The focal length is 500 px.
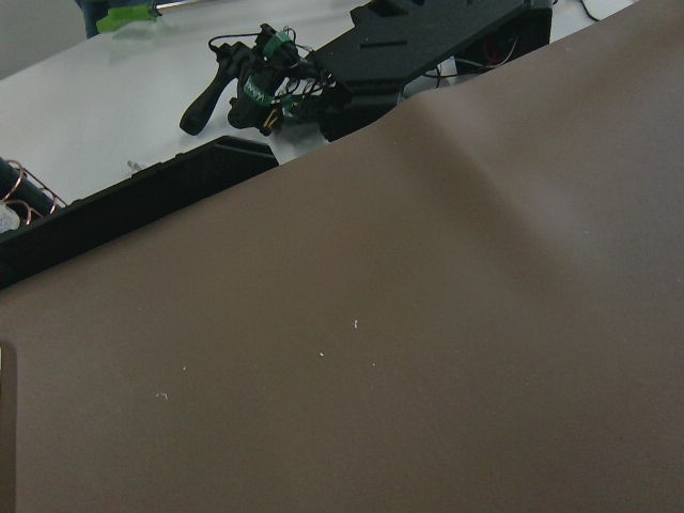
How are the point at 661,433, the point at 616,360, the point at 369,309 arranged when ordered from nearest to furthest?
the point at 661,433 → the point at 616,360 → the point at 369,309

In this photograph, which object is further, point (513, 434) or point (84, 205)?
point (84, 205)

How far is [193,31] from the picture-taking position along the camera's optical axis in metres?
0.872

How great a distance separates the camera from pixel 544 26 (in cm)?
53.2

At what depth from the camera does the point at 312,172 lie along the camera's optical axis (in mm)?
486

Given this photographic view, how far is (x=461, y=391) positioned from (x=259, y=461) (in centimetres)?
15.0

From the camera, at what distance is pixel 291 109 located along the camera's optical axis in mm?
605

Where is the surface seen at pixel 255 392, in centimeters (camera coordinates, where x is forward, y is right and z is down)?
(38.0, -6.6, 10.2)

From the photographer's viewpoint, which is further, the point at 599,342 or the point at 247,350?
the point at 247,350

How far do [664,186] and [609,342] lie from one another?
0.458 feet

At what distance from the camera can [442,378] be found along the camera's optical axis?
34.9 cm

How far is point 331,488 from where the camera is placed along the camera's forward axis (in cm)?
33.0

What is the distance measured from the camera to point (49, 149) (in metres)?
0.806

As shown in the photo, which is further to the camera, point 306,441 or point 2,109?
point 2,109

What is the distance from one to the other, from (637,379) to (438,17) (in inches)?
16.01

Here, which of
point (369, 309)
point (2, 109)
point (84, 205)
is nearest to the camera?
point (369, 309)

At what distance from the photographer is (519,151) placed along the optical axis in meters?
0.434

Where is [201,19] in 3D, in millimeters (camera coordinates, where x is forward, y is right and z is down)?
(881, -250, -426)

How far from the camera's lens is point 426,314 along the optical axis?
377 mm

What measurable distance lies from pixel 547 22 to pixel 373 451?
1.545 ft

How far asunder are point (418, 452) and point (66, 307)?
1.176ft

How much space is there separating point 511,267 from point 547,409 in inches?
4.25

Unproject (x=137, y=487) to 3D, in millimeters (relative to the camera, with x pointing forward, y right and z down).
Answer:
(366, -151, 168)
